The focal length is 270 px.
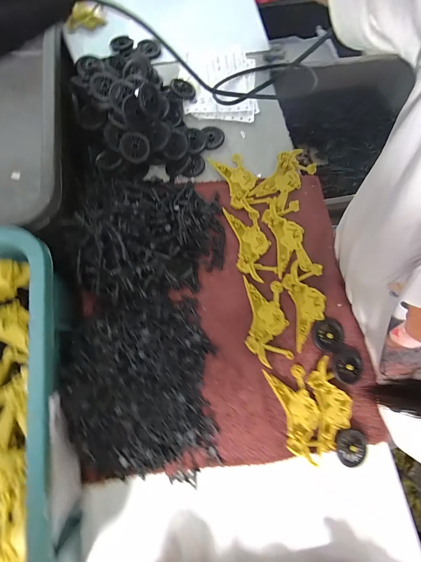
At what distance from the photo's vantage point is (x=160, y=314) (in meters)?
0.303

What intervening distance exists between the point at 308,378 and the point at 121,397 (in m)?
0.202

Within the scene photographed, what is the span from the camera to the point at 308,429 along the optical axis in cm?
29.2

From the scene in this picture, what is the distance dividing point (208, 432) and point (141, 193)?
28.7 cm

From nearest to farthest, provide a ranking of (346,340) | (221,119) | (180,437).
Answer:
(180,437) → (346,340) → (221,119)

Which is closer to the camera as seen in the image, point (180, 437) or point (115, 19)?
point (180, 437)

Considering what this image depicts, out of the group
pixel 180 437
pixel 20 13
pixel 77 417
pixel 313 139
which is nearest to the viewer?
pixel 20 13

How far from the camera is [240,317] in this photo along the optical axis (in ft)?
1.076

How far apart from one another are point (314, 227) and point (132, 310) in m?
0.254

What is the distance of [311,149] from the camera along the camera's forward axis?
0.708 metres

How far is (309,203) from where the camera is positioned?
0.375 meters

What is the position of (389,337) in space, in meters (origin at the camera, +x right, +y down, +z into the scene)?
(0.146, 0.046, 0.221)

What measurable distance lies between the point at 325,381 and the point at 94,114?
1.416 ft

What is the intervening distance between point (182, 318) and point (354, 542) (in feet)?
0.978

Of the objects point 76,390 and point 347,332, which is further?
point 347,332

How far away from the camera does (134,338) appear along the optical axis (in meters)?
0.284

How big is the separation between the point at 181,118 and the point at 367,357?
16.14 inches

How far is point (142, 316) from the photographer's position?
298 mm

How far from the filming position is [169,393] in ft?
0.917

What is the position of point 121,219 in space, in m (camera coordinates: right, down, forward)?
(-0.096, -0.065, 0.299)

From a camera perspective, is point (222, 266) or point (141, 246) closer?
point (141, 246)

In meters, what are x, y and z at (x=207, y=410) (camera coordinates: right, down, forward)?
(-0.003, 0.146, 0.299)

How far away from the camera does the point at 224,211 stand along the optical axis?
36.6cm
